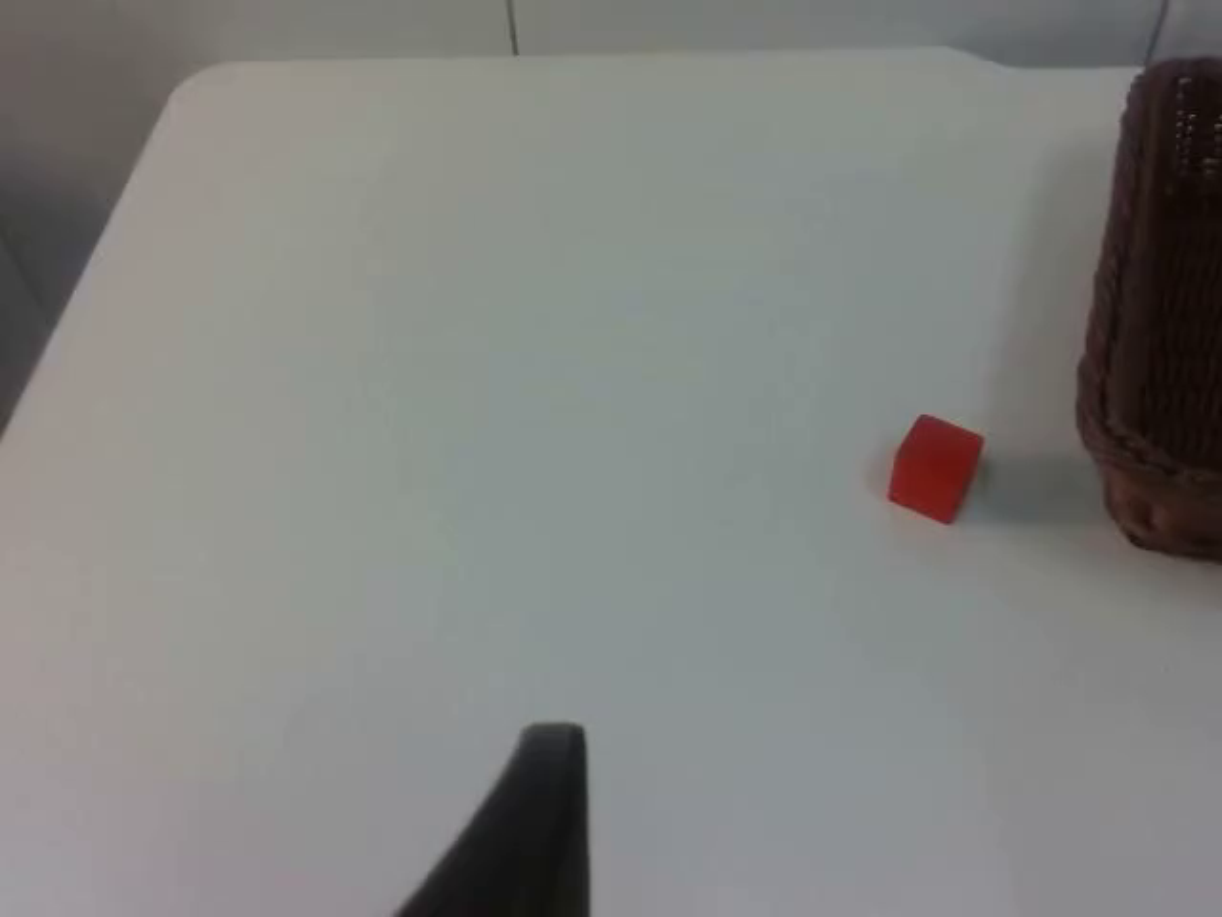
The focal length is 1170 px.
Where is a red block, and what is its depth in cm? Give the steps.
Pixel: (936, 469)
Opposite edges: (915, 510), (953, 425)
Span in the image = √((953 − 915)² + (510 − 425)²) = 93 px
Actual span ≈ 3.9 cm
Distance from the camera = focal length × actual span ÷ span in the image = 1170 × 3.9 ÷ 93 = 49.1 cm
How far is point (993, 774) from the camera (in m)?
0.423
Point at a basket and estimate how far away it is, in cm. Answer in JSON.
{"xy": [1161, 323], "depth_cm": 55.8}
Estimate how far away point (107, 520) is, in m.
0.515
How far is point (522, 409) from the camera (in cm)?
55.0
